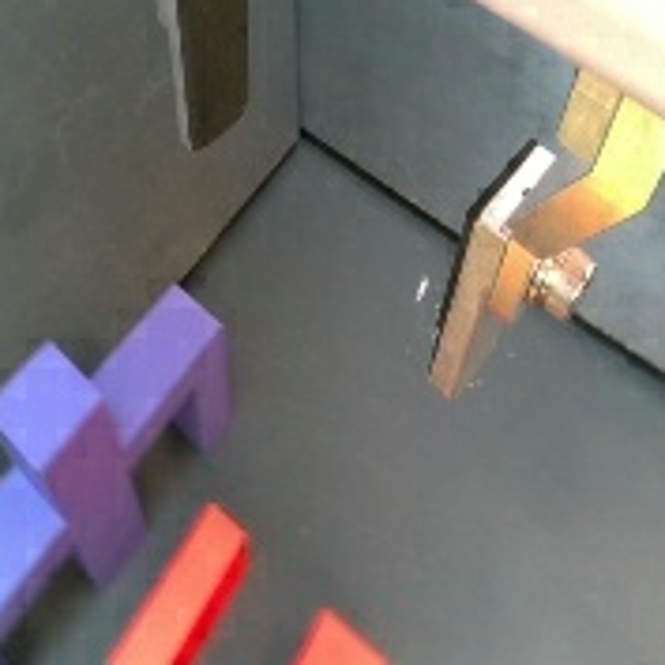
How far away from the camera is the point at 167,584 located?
249 mm

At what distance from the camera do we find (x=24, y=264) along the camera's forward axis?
0.953 feet

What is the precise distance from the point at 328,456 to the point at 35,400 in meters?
0.16

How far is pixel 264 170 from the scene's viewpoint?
1.304 ft

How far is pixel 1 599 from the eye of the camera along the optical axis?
0.669 feet

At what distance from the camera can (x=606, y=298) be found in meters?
0.36

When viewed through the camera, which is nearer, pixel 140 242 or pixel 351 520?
pixel 351 520

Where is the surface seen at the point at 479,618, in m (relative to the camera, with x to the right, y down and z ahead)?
(0.070, 0.102, 0.285)

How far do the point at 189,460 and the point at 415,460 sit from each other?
0.396 feet

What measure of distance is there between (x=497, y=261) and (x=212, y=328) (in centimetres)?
17.4

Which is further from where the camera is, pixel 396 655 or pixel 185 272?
pixel 185 272

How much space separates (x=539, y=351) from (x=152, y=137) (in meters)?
0.25

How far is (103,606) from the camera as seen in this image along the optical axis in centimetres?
27.0

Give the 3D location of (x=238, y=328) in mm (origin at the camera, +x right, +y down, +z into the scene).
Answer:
(-56, -2, 350)

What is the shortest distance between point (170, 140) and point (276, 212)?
80 mm

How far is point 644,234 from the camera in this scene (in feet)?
1.16

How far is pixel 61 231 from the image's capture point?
0.998 feet

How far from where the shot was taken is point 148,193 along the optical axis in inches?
13.34

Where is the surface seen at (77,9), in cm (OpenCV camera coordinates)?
(-14.0, -13.3, 31.2)

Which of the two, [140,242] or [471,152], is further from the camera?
[471,152]

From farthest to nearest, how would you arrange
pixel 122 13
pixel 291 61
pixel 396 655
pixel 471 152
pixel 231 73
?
pixel 291 61, pixel 471 152, pixel 122 13, pixel 396 655, pixel 231 73

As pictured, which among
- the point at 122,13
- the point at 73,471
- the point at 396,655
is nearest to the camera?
the point at 73,471

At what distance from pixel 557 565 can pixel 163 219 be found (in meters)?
0.26
